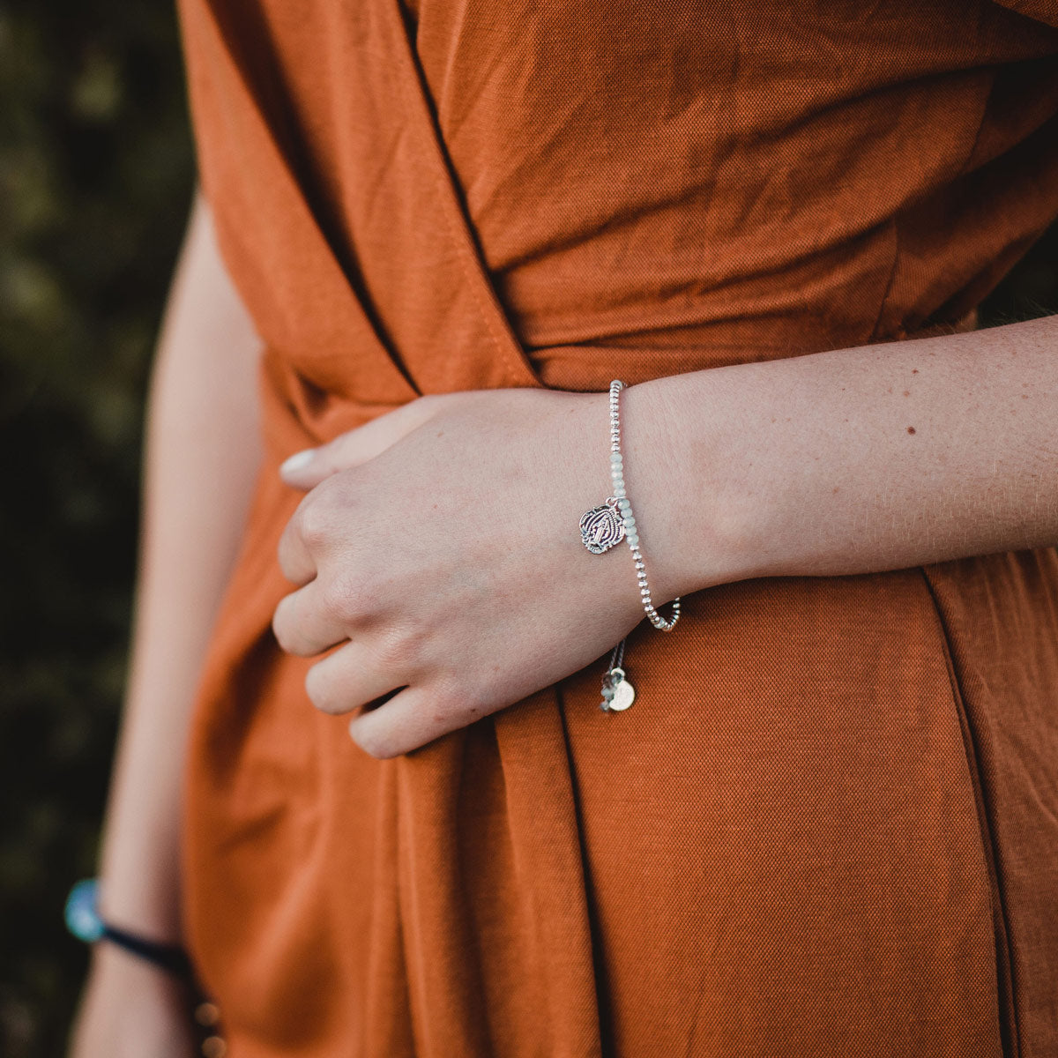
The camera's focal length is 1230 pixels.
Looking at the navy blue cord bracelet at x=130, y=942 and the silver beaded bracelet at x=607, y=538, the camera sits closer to the silver beaded bracelet.
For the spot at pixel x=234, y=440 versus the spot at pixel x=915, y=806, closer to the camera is the spot at pixel x=915, y=806.
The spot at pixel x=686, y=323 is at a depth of 335 millimeters.
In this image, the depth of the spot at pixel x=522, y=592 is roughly 316 millimeters.
